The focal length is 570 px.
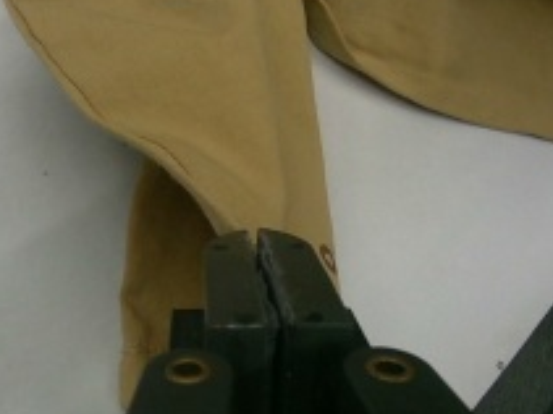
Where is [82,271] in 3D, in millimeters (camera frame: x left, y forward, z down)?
(61, 171, 20)

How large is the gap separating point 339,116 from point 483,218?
0.069 meters

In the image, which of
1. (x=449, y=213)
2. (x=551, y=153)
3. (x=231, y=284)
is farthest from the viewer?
(x=551, y=153)

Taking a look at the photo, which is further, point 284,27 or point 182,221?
point 284,27

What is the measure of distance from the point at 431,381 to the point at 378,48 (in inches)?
7.75

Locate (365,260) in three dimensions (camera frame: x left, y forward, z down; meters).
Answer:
(-0.031, 0.208, 0.019)

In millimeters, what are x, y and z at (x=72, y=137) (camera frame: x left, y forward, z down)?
(70, 189, -24)

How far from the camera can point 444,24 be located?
257 millimetres

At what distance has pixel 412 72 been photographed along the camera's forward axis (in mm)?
248

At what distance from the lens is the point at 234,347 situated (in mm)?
78

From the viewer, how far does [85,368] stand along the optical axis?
0.159m

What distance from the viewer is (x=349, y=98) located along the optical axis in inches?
9.38

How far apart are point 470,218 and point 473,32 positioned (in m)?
0.089

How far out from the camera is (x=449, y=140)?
246 mm

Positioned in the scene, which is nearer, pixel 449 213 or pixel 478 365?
pixel 478 365

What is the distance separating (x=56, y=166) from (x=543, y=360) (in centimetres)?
26.1

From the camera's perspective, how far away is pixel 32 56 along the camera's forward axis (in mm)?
197

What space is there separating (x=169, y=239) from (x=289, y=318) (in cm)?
10.7

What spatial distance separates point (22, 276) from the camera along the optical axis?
164 mm

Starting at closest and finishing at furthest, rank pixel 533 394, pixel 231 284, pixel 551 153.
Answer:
pixel 231 284 → pixel 551 153 → pixel 533 394

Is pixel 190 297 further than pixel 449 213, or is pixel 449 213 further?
pixel 449 213

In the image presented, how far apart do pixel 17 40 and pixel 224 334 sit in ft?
0.549

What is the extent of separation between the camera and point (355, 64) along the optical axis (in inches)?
9.42
